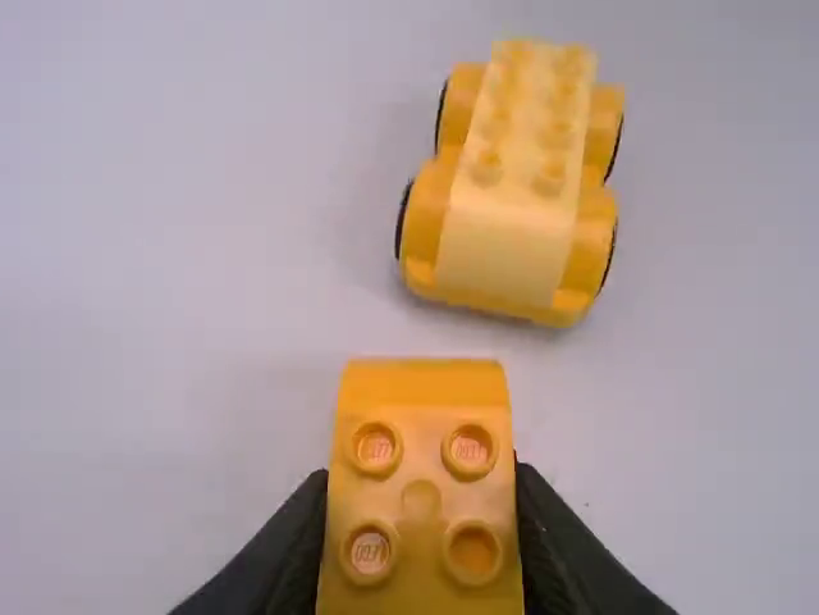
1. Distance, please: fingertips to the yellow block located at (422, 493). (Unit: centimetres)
1.0 centimetres.
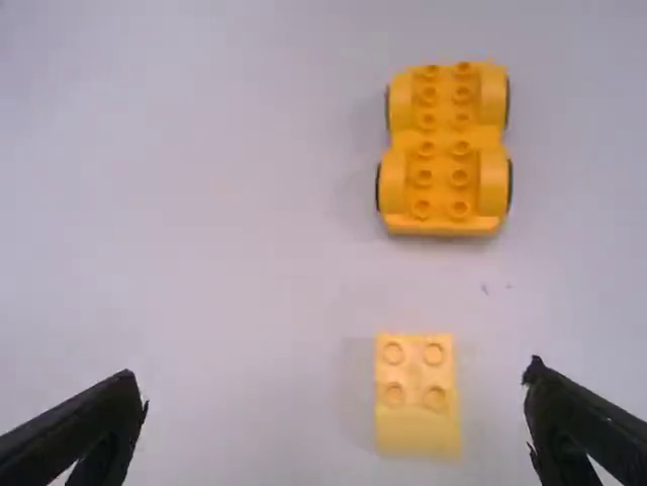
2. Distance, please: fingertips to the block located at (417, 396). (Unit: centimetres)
7.5 centimetres.
